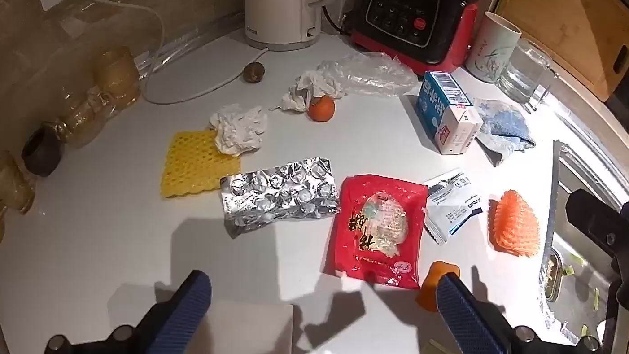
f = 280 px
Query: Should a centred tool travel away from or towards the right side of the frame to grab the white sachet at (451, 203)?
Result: towards
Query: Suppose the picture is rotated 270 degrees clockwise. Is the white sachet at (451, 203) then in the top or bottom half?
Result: top
